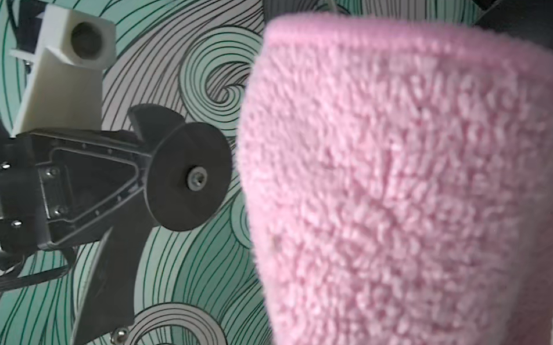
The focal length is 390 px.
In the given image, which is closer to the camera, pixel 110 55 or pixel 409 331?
pixel 409 331

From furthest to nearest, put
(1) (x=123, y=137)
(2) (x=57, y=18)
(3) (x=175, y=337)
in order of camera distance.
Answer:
(3) (x=175, y=337)
(2) (x=57, y=18)
(1) (x=123, y=137)

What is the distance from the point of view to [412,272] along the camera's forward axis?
5.7 cm

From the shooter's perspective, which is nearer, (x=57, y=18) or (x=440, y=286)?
(x=440, y=286)

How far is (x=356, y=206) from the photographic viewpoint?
0.059m

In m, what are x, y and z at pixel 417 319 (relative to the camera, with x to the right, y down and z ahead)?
(0.022, 0.022, 0.057)

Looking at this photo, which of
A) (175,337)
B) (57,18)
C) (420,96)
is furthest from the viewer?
(175,337)

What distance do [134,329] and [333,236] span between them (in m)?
0.753

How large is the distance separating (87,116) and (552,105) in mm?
306

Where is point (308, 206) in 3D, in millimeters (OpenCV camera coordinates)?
(6, 5, 63)

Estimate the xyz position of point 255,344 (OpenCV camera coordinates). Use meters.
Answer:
(-0.032, 0.305, 0.759)

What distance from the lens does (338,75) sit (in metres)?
0.060

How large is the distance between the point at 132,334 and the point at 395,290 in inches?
29.97

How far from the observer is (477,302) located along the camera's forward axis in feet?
0.180

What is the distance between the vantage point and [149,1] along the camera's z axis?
0.660 meters

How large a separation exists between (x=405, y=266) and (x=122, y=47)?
2.218ft

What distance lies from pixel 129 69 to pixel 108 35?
1.279ft

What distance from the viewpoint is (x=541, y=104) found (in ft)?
0.163

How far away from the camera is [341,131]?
2.37 inches

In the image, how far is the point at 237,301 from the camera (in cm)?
74.3

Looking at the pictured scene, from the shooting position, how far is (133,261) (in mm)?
293

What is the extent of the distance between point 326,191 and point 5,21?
71.1 cm

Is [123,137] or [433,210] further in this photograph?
[123,137]
